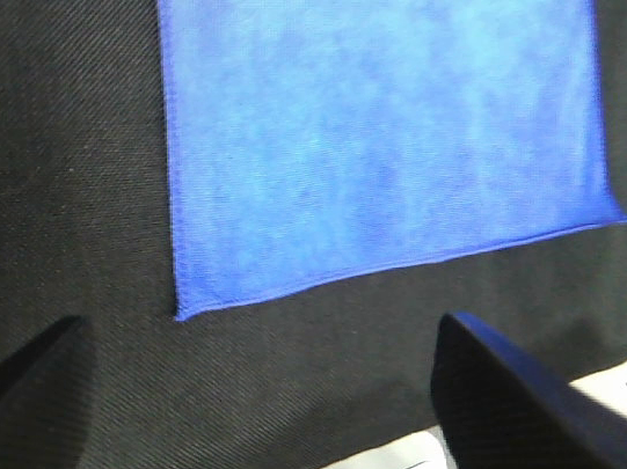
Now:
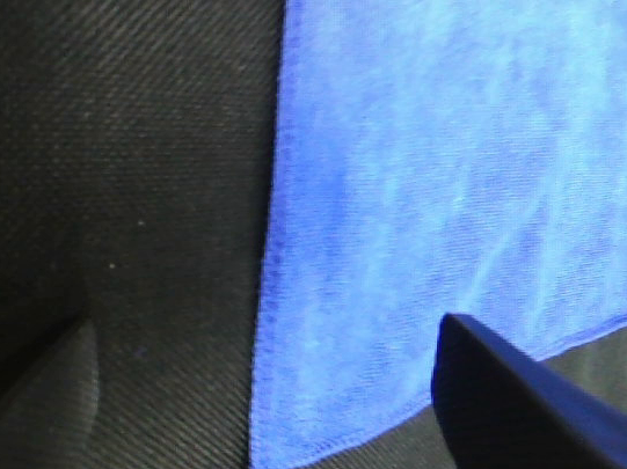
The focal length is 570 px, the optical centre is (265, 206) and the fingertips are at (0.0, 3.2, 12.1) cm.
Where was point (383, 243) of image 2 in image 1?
[256, 166]
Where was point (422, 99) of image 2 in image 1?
[267, 76]
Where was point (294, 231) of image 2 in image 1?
[186, 155]
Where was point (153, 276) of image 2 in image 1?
[97, 178]
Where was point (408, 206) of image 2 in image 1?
[271, 143]
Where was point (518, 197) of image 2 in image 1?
[366, 140]
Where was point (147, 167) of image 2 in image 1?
[87, 116]
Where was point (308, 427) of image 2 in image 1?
[218, 286]
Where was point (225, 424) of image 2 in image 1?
[158, 277]
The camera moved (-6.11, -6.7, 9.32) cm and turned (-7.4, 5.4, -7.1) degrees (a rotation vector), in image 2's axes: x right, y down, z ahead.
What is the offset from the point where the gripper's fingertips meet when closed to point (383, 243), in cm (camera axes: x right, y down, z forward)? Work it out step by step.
Same point in image 1: (256, 166)
Lens distortion: small
Without the rotation = (256, 166) rotated by (7.4, -5.4, 7.1) degrees = (211, 86)
Disparity in x = 211 - 383 = -172 px
Pixels from centre = 211 - 265 = -54 px
Depth = (focal length × move right - pixels from centre × move ahead) / disparity = (570 × (-6.11) - (-54) × 9.32) / (-172) = (-3482.7 - (-503.28)) / (-172) = -2979.42 / (-172) = 17.3 cm
Right of the camera = (x - centre x) × depth / focal length = (383 - 265) × 17.3 / 570 = 3.6 cm
Down from the camera = (y - centre y) × depth / focal length = (243 - 206) × 17.3 / 570 = 1.1 cm
Offset = (right, down, depth) - fingertips = (3.6, 1.1, 17.3) - (0.0, 3.2, 12.1) = (3.6, -2.1, 5.2) cm
Would the fingertips close on that exact spot? no
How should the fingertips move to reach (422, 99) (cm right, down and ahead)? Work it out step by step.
Same point in image 1: (267, 76)
Lens distortion: small
Without the rotation = (267, 76) rotated by (7.4, -5.4, 7.1) degrees = (234, -7)
Disparity in x = 234 - 422 = -188 px
Pixels from centre = 234 - 265 = -31 px
Depth = (focal length × move right - pixels from centre × move ahead) / disparity = (570 × (-6.11) - (-31) × 9.32) / (-188) = (-3482.7 - (-288.92)) / (-188) = -3193.78 / (-188) = 17.0 cm
Right of the camera = (x - centre x) × depth / focal length = (422 - 265) × 17.0 / 570 = 4.7 cm
Down from the camera = (y - centre y) × depth / focal length = (99 - 206) × 17.0 / 570 = -3.2 cm
Offset = (right, down, depth) - fingertips = (4.7, -3.2, 17.0) - (0.0, 3.2, 12.1) = (4.7, -6.4, 4.9) cm
Would the fingertips close on that exact spot? no
